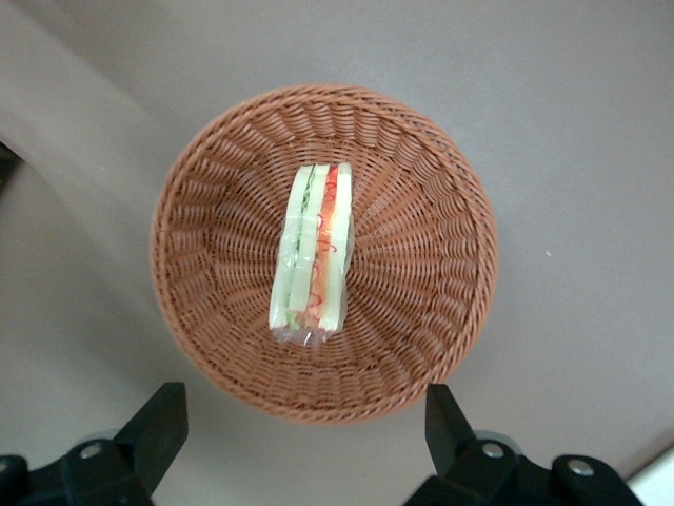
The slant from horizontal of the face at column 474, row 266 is 69 degrees.
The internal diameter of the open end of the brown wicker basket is 27.2 centimetres.
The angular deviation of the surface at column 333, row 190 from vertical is 45 degrees.
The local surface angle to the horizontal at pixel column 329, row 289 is 41 degrees.
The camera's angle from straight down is 12 degrees.
